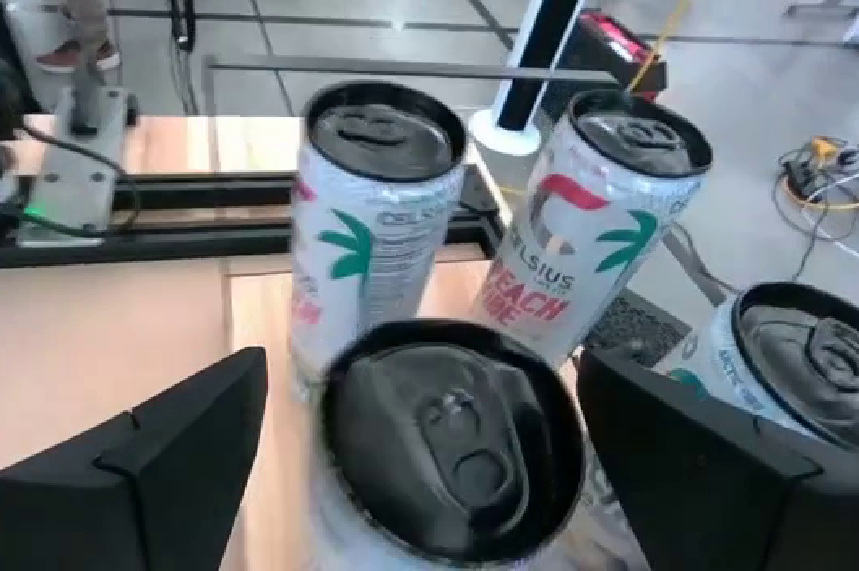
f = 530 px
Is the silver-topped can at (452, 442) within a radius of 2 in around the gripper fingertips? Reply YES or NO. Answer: YES
